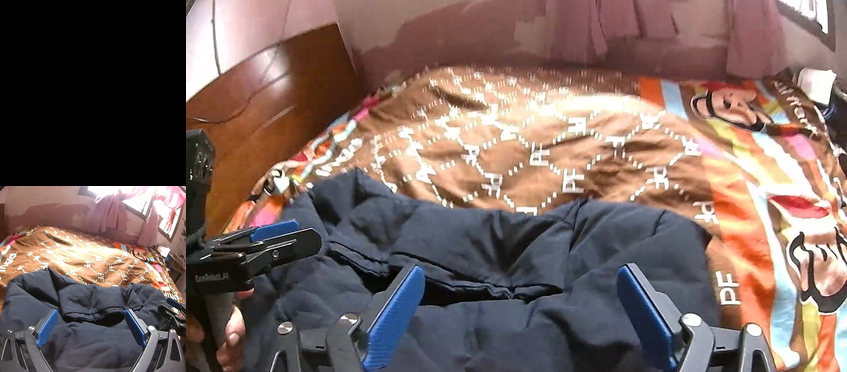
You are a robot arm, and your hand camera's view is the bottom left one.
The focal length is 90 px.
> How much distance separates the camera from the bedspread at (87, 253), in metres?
0.406 metres.
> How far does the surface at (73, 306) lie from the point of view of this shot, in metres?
0.164 metres.
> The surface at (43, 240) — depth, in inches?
18.7 inches.
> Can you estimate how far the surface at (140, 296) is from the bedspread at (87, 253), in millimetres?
295 millimetres.
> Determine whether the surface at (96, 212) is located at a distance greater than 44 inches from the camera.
Nope.
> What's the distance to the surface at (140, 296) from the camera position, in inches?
10.8 inches.
